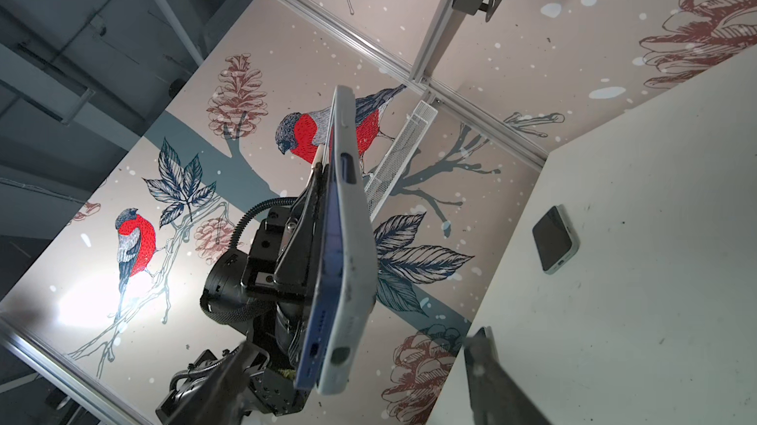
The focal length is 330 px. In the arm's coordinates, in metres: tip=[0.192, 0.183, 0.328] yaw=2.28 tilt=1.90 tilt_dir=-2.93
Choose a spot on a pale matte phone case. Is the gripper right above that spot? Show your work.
Pale matte phone case: pixel (349, 248)
Spot straight below the gripper: below the picture
Gap right in the picture ≈ 0.025 m
Gap up in the picture ≈ 0.003 m
Picture right, in the arm's axes = (cos(yaw), sin(yaw)) = (cos(2.28), sin(2.28)) = (-0.651, 0.759)
Picture up, in the arm's axes = (-sin(yaw), cos(yaw)) = (-0.759, -0.651)
Move = gap right × picture right + gap up × picture up = 0.025 × (-0.651, 0.759) + 0.003 × (-0.759, -0.651) = (-0.019, 0.017) m
Goal = tip + move = (0.192, 0.183) + (-0.019, 0.017) = (0.173, 0.200) m
Distance to move = √((-0.019)² + 0.017²) = 0.025 m
Lined up (within 0.02 m)? 0.025 ≥ 0.02, so no
